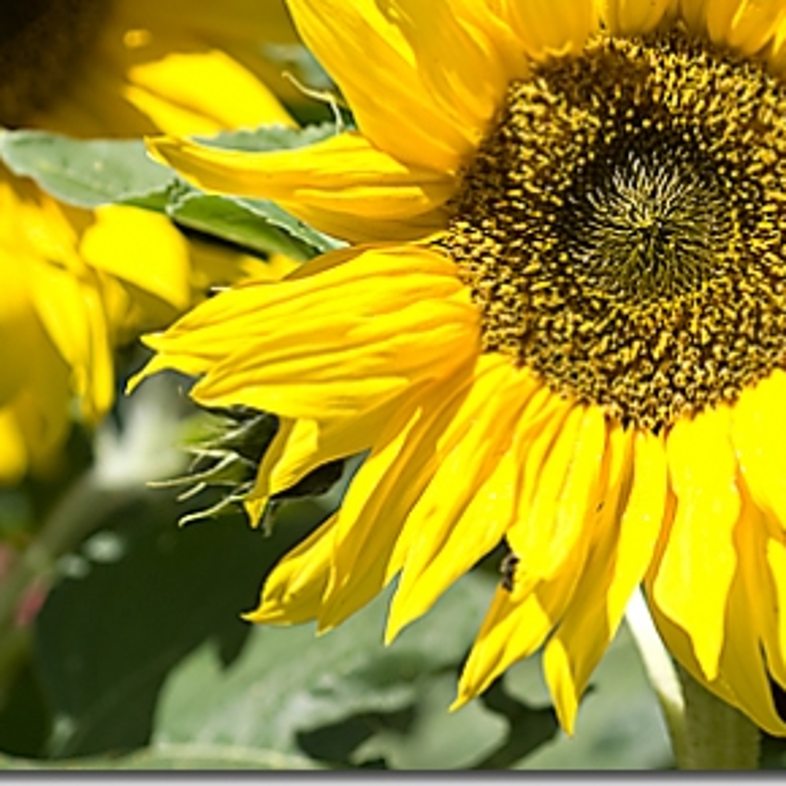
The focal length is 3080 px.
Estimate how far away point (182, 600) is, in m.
0.607
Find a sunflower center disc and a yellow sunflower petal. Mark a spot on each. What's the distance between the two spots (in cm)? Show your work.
Sunflower center disc: pixel (649, 226), depth ~ 51.2 cm
Yellow sunflower petal: pixel (313, 310), depth ~ 48.0 cm
Offset across the image ~ 5.4 cm
Depth offset = 51.2 - 48.0 = 3.2 cm
Distance = sqrt(offset across the image**2 + depth offset**2) = sqrt(5.4**2 + 3.2**2) = 6.3 cm
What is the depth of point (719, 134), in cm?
51.1
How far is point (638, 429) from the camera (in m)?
0.505
